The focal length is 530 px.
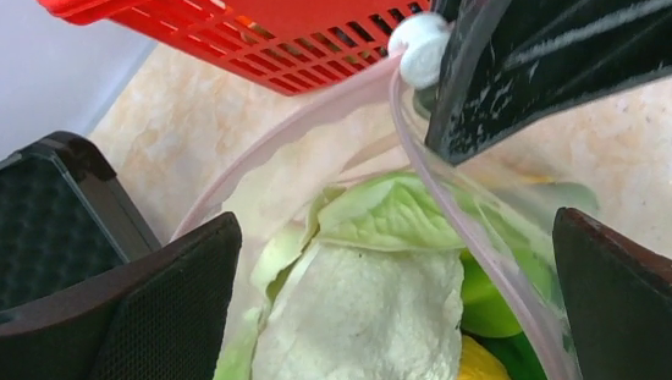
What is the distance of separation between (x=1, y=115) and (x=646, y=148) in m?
0.651

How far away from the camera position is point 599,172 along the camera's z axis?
382 mm

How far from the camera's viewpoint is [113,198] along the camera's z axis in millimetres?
418

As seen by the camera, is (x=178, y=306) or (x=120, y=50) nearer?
(x=178, y=306)

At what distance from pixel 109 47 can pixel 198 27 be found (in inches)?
13.13

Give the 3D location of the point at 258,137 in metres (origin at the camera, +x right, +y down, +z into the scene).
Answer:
(-0.076, -0.053, 0.540)

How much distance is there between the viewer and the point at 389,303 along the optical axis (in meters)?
0.173

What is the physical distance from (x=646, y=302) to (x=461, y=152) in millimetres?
62

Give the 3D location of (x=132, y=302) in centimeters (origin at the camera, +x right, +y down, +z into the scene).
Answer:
(-3.2, 1.8, 9.0)

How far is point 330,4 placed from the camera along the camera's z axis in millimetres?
355

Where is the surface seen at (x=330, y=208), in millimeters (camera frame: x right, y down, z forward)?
(-1, 6, 173)

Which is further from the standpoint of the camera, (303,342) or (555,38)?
(303,342)

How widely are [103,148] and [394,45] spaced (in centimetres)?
59.4

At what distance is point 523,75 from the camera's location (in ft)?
0.382

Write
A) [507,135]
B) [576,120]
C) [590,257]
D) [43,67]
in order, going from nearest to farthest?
[590,257], [507,135], [576,120], [43,67]

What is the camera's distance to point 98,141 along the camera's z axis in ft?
2.132

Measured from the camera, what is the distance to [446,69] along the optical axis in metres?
0.116

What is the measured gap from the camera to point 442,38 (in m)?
0.114

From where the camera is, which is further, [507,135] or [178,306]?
[507,135]

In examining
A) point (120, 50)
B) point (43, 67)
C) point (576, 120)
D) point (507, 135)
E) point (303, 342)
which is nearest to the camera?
point (507, 135)

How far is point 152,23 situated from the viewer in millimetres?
364

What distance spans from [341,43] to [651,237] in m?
0.274

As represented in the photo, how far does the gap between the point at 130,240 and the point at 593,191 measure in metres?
0.352
